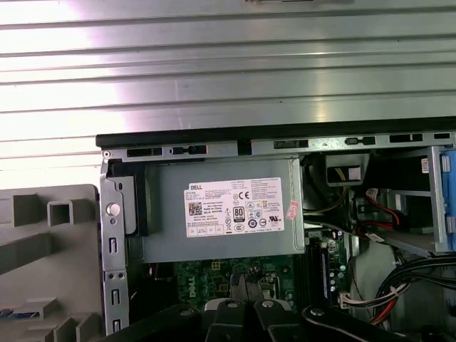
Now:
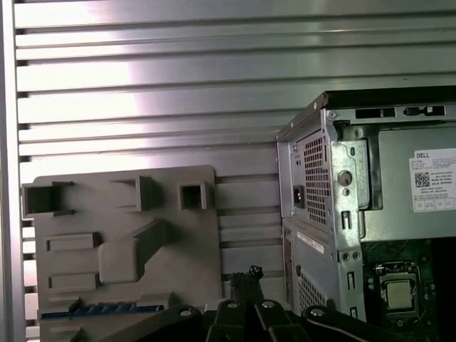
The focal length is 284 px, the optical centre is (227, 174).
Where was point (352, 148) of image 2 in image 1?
[120, 183]
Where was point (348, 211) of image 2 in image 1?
[115, 238]
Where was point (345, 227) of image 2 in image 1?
[112, 251]
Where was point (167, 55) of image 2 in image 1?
[54, 81]
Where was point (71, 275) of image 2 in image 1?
out of view
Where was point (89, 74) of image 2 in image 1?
out of view
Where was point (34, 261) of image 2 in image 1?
out of view
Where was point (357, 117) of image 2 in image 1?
[128, 156]
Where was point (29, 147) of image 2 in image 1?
out of view
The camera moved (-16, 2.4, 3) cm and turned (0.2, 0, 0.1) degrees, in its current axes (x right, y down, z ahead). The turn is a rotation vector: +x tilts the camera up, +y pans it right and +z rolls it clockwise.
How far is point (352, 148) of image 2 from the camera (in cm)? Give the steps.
Match in image 1: (120, 183)
Lens distortion: small
Without the rotation = (120, 183) rotated by (-0.2, 0, -0.1) degrees = (120, 184)
Disparity in x = 120 − 352 = -232 px
Pixels from centre = 120 − 227 = -107 px
Depth = (focal length × move right − pixels from centre × move ahead) / disparity = (284 × (-16) − (-107) × 3) / (-232) = (-4544 − (-321)) / (-232) = -4223 / (-232) = 18.2 cm
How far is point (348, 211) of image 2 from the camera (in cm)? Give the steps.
Match in image 1: (115, 238)
Lens distortion: small
Without the rotation = (115, 238) rotated by (-0.2, 0, -0.1) degrees = (115, 239)
Disparity in x = 115 − 348 = -233 px
Pixels from centre = 115 − 227 = -112 px
Depth = (focal length × move right − pixels from centre × move ahead) / disparity = (284 × (-16) − (-112) × 3) / (-233) = (-4544 − (-336)) / (-233) = -4208 / (-233) = 18.1 cm
